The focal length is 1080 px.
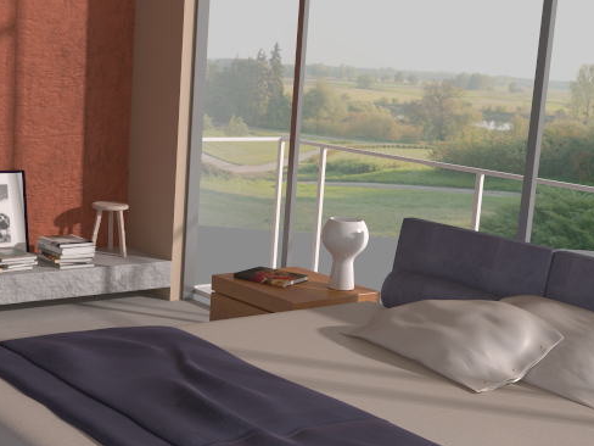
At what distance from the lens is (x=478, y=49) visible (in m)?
23.7

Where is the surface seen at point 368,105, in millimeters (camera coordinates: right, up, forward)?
(1543, 2561, 23844)

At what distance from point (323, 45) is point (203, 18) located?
16.9 meters

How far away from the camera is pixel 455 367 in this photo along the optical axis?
3.89 m

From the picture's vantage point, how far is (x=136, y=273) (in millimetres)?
6931

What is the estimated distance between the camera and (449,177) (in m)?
24.1

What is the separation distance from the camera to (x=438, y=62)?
23729mm

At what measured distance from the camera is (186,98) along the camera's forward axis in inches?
274

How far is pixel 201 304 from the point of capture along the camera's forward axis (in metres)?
7.12

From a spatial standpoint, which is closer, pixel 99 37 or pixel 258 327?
pixel 258 327

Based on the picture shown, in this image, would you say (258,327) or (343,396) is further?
(258,327)

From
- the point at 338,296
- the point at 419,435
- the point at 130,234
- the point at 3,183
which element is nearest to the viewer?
the point at 419,435

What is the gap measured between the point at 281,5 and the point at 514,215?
6882 mm

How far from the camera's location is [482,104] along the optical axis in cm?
2389

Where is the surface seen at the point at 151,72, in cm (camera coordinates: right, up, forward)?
(-97, 100, 716)

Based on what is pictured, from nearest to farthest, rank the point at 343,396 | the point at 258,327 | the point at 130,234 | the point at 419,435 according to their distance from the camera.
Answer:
the point at 419,435, the point at 343,396, the point at 258,327, the point at 130,234

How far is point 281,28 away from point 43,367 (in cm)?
2049

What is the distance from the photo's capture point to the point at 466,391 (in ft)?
12.3

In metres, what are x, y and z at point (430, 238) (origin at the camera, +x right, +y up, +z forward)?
(0.60, -0.07, 4.92)

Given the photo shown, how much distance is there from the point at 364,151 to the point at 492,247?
2364 millimetres

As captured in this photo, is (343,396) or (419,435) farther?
(343,396)

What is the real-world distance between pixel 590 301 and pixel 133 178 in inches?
154

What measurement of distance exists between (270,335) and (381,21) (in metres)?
19.9
